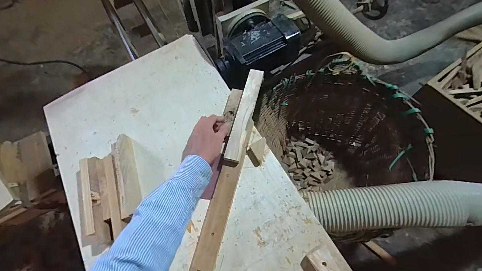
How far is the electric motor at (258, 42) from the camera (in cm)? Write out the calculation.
Edge pixels: (230, 64), (300, 31)
Actual size ≈ 29.5 cm
Size in pixels = sqrt((300 - 230)^2 + (64 - 31)^2) = 77 px
Focal length ≈ 230 px
Depth = focal length * actual size / size in pixels = 230 * 29.5 / 77 = 88.1 cm
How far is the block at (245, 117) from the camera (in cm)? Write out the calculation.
Edge pixels: (255, 70), (229, 165)
Actual size ≈ 26.4 cm
Size in pixels = sqrt((255 - 229)^2 + (165 - 70)^2) = 98 px
Depth = focal length * actual size / size in pixels = 230 * 26.4 / 98 = 62.0 cm
